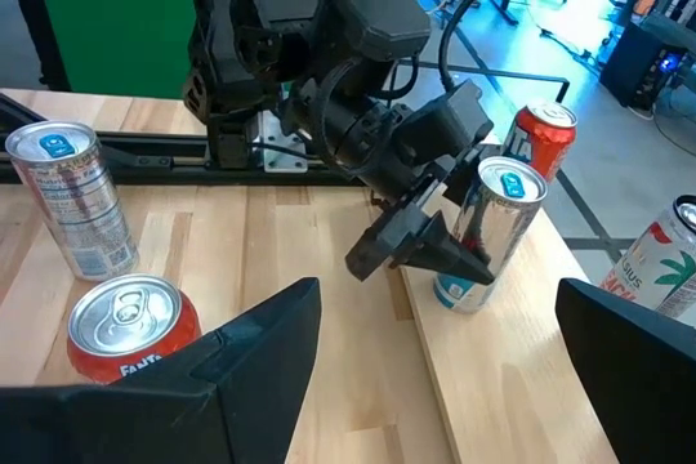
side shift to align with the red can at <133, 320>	16.4 cm to the left.
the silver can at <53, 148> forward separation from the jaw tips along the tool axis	19.9 cm.
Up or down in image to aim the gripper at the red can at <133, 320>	Down.
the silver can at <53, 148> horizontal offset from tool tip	26.4 cm to the left.
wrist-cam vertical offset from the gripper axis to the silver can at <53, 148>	0.4 cm up.
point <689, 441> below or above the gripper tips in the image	Below.
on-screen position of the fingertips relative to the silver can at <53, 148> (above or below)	Below.
